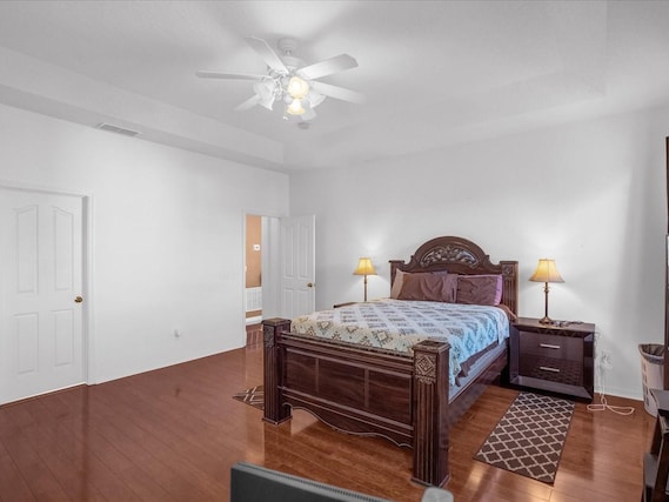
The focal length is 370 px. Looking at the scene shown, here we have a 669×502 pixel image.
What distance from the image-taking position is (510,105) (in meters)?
3.65

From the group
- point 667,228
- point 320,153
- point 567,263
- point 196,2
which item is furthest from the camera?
point 320,153

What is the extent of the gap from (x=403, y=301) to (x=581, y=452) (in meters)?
2.16

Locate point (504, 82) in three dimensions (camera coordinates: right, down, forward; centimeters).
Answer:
(158, -156, 338)

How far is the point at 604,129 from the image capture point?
144 inches

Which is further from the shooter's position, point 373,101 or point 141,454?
point 373,101

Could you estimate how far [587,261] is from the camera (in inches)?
148

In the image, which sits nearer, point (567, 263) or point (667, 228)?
point (667, 228)

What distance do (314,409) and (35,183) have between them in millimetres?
3396

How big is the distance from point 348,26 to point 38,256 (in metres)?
3.65

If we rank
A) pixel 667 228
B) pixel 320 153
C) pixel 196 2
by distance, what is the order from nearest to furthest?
1. pixel 196 2
2. pixel 667 228
3. pixel 320 153

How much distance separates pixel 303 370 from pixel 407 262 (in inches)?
99.9

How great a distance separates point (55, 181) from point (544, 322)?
5123mm

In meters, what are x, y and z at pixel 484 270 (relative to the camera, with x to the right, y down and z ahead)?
(1.78, 0.24, 4.31)

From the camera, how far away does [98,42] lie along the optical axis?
2904mm

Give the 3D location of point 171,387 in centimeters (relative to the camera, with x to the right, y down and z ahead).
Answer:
(-170, 143, 396)

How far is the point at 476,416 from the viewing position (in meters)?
3.13

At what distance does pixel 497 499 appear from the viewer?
2.09 metres

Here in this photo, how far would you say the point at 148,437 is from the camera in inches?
113

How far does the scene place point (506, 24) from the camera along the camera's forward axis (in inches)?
97.7

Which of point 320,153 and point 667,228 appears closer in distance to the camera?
point 667,228

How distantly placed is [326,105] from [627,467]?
4035 mm

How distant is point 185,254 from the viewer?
4955mm
